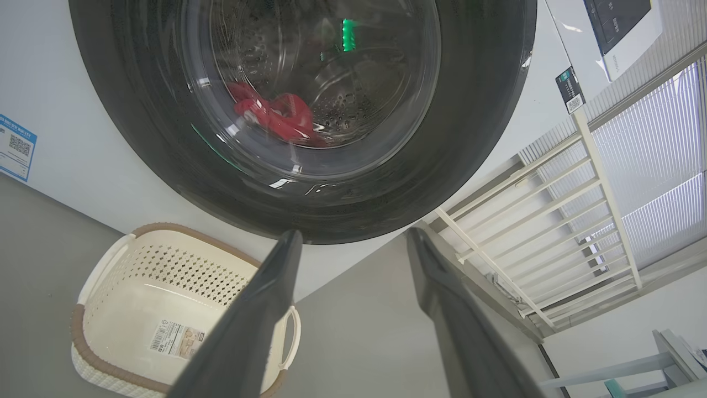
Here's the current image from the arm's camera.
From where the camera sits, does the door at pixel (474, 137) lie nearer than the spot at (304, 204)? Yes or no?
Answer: Yes
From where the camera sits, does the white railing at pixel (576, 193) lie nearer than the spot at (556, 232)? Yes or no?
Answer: Yes
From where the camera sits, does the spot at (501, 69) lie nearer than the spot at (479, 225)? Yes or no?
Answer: Yes
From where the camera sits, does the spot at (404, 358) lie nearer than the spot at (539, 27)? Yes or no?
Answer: No
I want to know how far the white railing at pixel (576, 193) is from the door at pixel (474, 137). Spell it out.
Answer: One thousand five hundred ninety-six millimetres
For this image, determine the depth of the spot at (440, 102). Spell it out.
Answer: Three hundred twenty-four millimetres
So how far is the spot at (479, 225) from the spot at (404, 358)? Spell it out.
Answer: One thousand one hundred eleven millimetres
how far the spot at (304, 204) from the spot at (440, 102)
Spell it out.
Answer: Two hundred twenty-nine millimetres
